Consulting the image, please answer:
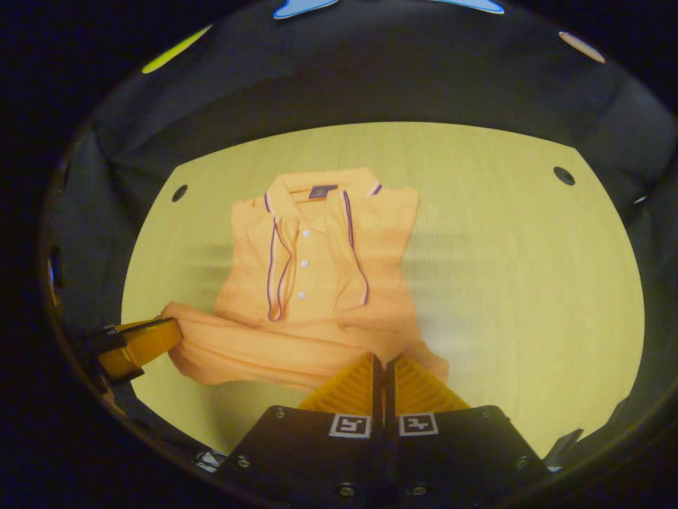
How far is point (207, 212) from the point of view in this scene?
376 millimetres

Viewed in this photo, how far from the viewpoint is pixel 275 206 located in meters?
0.33

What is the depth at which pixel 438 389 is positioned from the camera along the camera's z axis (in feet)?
0.28

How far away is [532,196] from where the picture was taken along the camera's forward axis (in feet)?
0.83

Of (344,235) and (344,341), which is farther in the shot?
(344,235)

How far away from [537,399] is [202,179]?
0.75m

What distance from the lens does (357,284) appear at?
232mm

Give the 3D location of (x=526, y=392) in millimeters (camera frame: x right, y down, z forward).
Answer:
(201, 180, 141)

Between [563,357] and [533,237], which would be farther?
[533,237]

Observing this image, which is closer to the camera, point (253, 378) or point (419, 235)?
point (253, 378)

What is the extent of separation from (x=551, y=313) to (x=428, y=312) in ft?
0.55

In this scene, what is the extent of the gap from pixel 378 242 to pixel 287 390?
225 millimetres

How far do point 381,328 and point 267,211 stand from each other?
0.25 meters

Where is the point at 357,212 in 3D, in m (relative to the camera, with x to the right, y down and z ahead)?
(0.024, -0.063, 0.294)

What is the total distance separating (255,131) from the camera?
435 mm

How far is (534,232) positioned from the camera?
22.8 cm

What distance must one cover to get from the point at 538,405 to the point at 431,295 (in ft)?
0.73

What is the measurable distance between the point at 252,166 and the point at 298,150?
101mm

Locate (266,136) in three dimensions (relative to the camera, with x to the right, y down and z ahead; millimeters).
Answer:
(-189, -315, 457)

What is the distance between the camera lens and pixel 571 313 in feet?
0.53

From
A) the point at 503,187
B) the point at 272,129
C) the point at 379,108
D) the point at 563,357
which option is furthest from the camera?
the point at 272,129

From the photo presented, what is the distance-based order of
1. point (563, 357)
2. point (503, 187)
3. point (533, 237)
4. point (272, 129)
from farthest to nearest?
point (272, 129) > point (503, 187) > point (533, 237) > point (563, 357)

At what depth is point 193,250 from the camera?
0.34m
